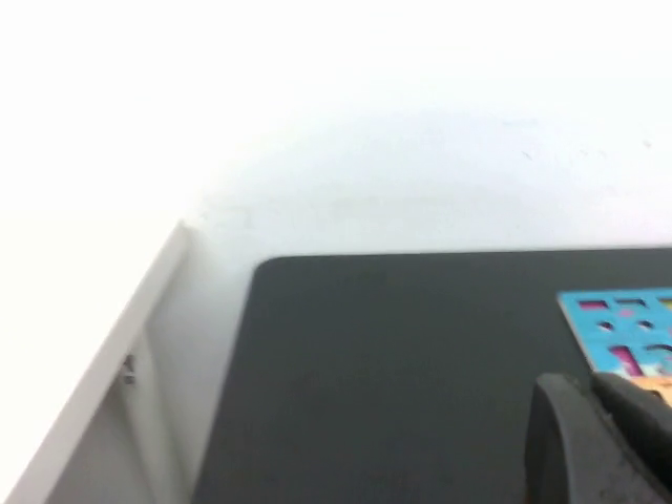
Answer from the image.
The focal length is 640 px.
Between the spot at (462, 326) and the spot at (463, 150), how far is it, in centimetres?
19.2 centimetres
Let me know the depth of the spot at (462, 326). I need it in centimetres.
55.9 centimetres
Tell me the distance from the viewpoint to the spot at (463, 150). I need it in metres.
0.650 metres
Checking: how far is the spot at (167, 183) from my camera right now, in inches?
26.9 inches
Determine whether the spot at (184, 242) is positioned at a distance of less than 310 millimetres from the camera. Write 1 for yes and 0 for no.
0
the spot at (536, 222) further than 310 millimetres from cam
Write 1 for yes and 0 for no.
1
